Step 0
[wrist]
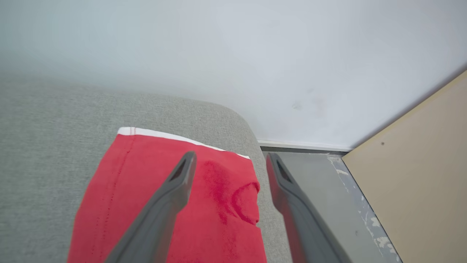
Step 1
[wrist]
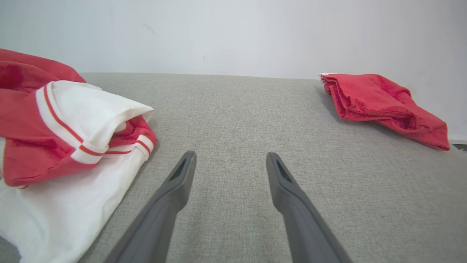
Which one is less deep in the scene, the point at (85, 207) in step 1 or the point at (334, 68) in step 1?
The point at (85, 207) in step 1 and the point at (334, 68) in step 1 differ in depth, and the closer of them is the point at (85, 207) in step 1.

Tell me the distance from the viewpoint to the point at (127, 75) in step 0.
Looking through the camera, the point at (127, 75) in step 0 is about 15.5 inches away.

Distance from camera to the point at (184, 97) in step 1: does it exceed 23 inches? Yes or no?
no

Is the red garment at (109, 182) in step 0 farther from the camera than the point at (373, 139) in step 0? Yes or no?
no

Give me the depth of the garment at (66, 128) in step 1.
The camera is separated from the garment at (66, 128) in step 1 by 6.6 inches.

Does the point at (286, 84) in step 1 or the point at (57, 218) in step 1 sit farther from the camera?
Between the point at (286, 84) in step 1 and the point at (57, 218) in step 1, the object deeper in the scene is the point at (286, 84) in step 1.

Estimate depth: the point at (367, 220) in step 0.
The camera depth at the point at (367, 220) in step 0 is 29.9 inches.

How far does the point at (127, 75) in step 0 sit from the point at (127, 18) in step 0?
Going straight from the point at (127, 18) in step 0 to the point at (127, 75) in step 0 covers 5.0 inches.

